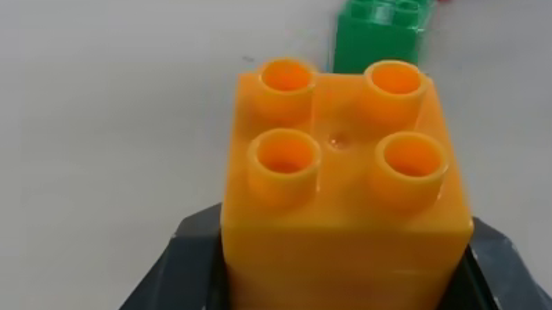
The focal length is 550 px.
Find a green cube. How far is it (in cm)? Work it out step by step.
Position in the image: (382, 21)
Edges: (337, 21), (424, 33)
Apparent span = sqrt((424 - 337)**2 + (33 - 21)**2) = 88 px
Actual span ~ 3.5 cm
Depth = focal length * actual span / apparent span = 550 * 3.5 / 88 = 21.9 cm
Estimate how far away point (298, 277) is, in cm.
7.6
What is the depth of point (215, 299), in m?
0.070
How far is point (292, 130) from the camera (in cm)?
7.4
